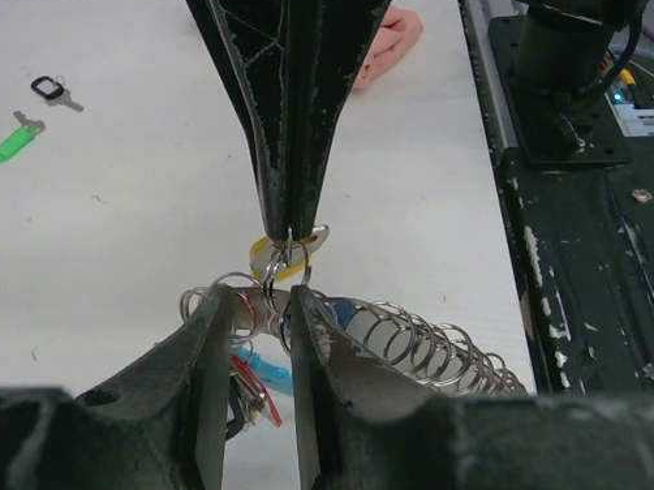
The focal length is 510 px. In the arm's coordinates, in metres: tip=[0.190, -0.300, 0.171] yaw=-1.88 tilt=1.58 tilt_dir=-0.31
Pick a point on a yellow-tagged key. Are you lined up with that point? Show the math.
Yellow-tagged key: pixel (284, 258)
Going straight down, the gripper lands at: (259, 295)
Offset right in the image ≈ 0.010 m
Offset up in the image ≈ 0.001 m
Image right, in the arm's axes = (cos(yaw), sin(yaw)) = (cos(-1.88), sin(-1.88)) = (-0.304, -0.953)
Image up, in the arm's axes = (-sin(yaw), cos(yaw)) = (0.953, -0.304)
Move = offset right * image right + offset up * image up = 0.010 * (-0.304, -0.953) + 0.001 * (0.953, -0.304) = (-0.002, -0.010) m
Target = tip + move = (0.190, -0.300) + (-0.002, -0.010) = (0.188, -0.310) m
Distance to move = sqrt((-0.002)^2 + (-0.010)^2) = 0.010 m
Lined up (within 0.02 m)? 0.010 < 0.02, so yes
